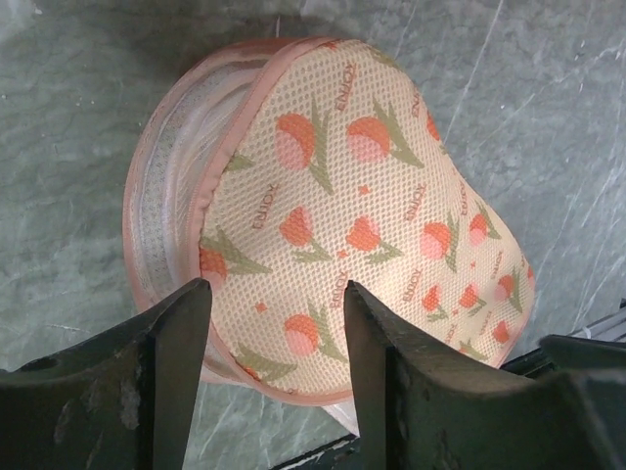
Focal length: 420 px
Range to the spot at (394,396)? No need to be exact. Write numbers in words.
Seventy-eight millimetres.

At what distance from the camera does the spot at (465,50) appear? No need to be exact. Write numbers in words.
Three hundred millimetres.

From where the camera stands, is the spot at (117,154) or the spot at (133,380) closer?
The spot at (133,380).

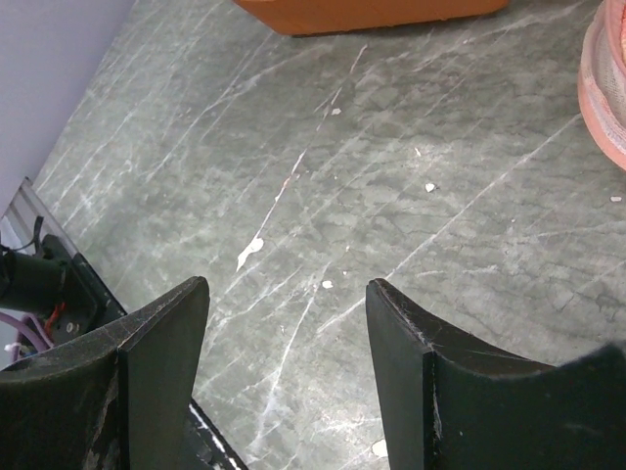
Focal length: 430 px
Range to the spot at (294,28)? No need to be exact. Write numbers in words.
Three hundred seventy-nine millimetres.

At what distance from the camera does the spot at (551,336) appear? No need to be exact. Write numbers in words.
Two hundred thirteen millimetres.

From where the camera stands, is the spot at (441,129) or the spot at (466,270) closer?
The spot at (466,270).

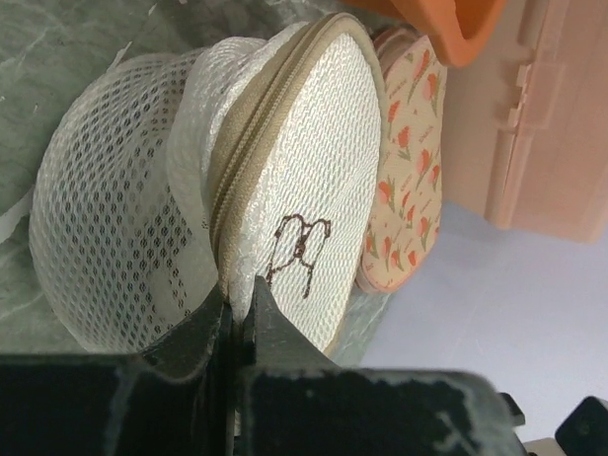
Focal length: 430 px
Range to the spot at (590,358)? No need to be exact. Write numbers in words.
Six hundred thirty-eight millimetres.

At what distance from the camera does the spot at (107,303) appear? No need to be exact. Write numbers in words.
One hundred sixty-one millimetres.

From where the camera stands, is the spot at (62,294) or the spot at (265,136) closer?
The spot at (265,136).

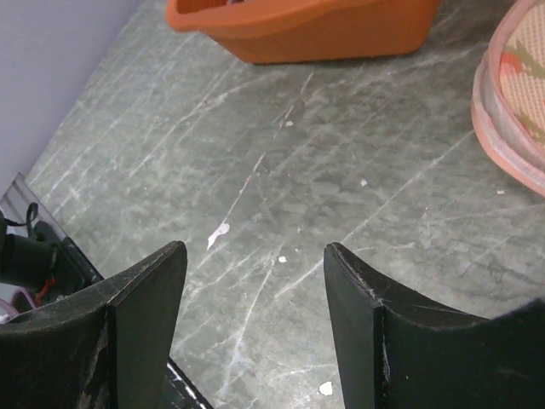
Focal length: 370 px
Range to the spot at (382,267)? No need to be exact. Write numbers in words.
Two hundred seventy-four millimetres.

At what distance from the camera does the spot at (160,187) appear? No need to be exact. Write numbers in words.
Four hundred fifty-one millimetres.

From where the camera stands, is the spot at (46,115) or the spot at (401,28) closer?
The spot at (401,28).

